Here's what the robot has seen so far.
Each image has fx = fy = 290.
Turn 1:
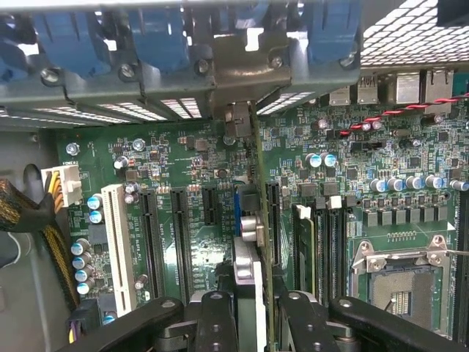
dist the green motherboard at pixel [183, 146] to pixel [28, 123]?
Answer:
8.5 cm.
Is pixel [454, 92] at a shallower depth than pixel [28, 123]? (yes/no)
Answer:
No.
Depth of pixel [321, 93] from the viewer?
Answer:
10.4 cm.
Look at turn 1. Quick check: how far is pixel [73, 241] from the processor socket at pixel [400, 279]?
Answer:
23.3 cm.
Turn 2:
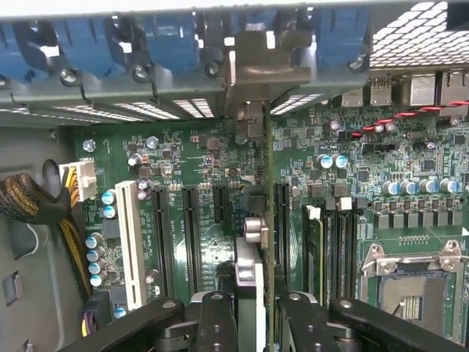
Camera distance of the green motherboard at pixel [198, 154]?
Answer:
19.4 cm.
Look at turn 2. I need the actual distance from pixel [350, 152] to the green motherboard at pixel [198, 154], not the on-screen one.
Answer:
10.3 cm.
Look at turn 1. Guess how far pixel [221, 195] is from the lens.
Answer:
19.5 cm.
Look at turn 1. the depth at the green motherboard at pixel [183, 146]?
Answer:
19.0 cm.
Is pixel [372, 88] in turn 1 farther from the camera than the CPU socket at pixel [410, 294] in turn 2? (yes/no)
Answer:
No.
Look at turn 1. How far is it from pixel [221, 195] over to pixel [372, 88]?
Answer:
11.7 cm.
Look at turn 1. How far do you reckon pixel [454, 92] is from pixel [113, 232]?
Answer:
24.3 cm.
